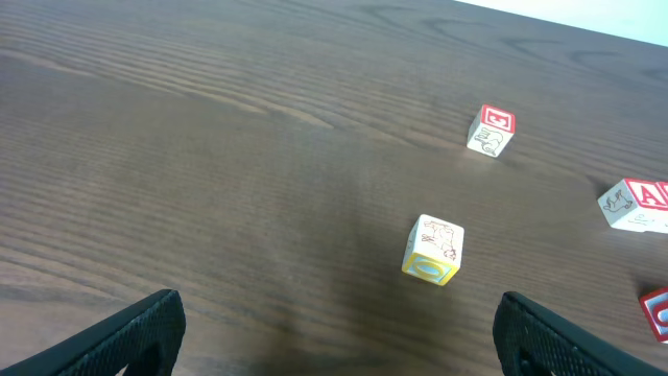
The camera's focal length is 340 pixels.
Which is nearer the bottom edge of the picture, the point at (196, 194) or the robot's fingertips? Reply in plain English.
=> The robot's fingertips are closer to the bottom edge than the point at (196, 194).
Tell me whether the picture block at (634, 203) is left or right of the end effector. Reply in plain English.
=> The picture block at (634, 203) is positioned to the gripper's right.
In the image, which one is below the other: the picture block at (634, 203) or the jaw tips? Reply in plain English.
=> The jaw tips appear below the picture block at (634, 203) in the image.
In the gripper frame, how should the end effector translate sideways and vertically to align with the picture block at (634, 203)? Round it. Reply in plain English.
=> The in-plane displacement from the gripper axis to the picture block at (634, 203) amounts to 23 cm right and 5 cm down.
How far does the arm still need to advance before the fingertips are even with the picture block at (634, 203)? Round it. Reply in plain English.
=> Along where the gripper points, the separation between its tips and the picture block at (634, 203) is 16 cm.
